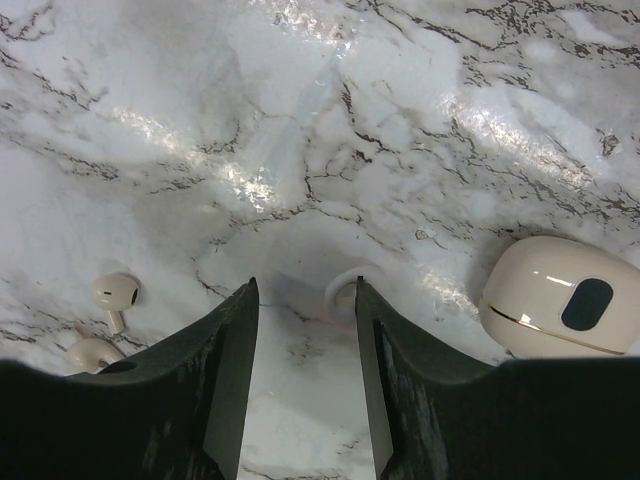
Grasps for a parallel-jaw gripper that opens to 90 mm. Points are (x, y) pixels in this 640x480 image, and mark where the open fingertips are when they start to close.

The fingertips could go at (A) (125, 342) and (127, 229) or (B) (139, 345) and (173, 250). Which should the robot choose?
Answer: A

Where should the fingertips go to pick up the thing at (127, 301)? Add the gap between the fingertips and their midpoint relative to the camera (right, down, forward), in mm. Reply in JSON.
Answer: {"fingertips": [[82, 280], [161, 296]], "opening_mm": 37, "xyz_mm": [-88, 20, 170]}

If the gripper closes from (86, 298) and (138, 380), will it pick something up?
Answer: No

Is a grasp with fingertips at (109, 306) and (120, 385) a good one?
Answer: No

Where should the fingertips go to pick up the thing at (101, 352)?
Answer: [[91, 317], [100, 374]]

